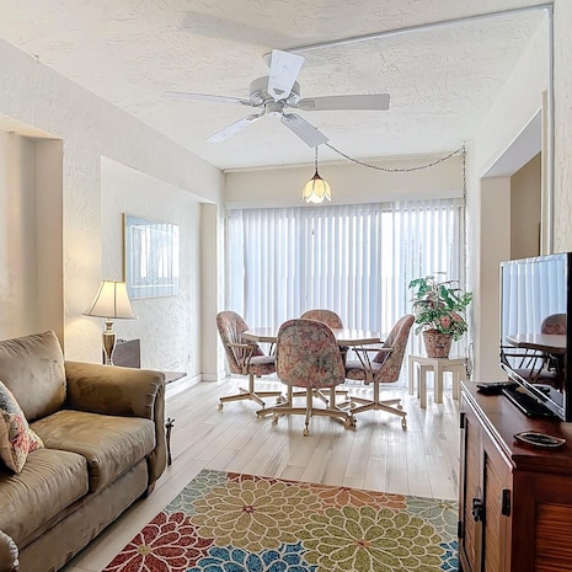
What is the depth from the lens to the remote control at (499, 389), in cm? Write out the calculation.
Edge pixels: (477, 389), (517, 386)
Actual span parallel to the image plane ≈ 15.8 cm
Span in the image = √((517 − 477)² + (389 − 386)²) = 40 px
Focal length ≈ 450 px
Depth = focal length × actual span / span in the image = 450 × 15.8 / 40 = 177.8 cm
